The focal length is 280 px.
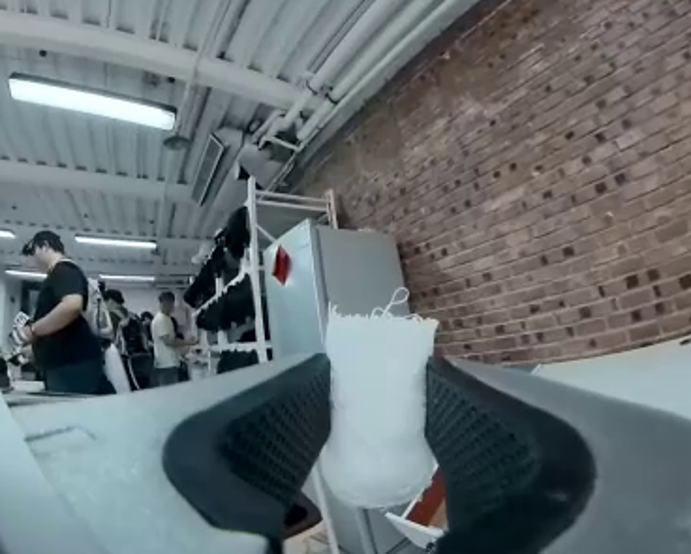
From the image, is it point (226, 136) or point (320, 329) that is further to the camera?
point (226, 136)

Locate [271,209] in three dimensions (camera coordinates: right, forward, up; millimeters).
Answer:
(-484, 1785, 424)

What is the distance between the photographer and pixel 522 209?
3.256ft

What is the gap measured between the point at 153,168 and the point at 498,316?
139.02 inches

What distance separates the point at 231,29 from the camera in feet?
4.506

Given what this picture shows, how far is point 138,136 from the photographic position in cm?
224.6

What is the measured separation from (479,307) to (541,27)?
131.6 centimetres

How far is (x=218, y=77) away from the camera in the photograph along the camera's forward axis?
1570 mm

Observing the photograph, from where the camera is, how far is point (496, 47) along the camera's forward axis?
0.953 m

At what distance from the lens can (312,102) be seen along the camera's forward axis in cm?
175.5

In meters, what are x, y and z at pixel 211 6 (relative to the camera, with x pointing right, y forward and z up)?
(-0.899, 1.204, 1.592)

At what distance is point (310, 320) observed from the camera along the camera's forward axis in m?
1.169

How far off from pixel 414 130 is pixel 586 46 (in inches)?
37.98

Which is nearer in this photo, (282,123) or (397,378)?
(397,378)

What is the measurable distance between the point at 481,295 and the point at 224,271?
184.1 cm

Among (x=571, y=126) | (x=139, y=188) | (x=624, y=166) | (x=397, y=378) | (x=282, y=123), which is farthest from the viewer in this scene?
(x=139, y=188)

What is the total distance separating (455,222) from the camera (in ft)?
4.148

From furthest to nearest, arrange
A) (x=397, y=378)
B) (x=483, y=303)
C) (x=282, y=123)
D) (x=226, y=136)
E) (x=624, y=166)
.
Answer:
(x=226, y=136) > (x=282, y=123) > (x=483, y=303) > (x=624, y=166) > (x=397, y=378)

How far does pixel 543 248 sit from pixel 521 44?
94.4 centimetres

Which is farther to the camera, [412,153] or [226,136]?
[226,136]

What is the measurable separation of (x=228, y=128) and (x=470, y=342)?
8.141 feet

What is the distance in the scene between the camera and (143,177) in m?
2.900

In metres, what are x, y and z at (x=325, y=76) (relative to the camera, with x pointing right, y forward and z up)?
(-0.147, 1.433, 1.182)
